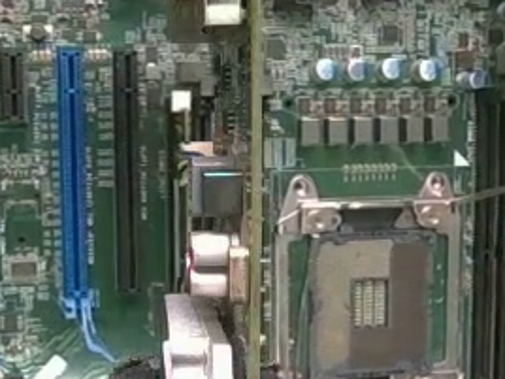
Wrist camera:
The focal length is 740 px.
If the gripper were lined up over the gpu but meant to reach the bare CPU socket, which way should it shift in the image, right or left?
right
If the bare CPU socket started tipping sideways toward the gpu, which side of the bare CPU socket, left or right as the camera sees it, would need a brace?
left
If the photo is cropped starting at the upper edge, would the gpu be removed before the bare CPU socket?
yes
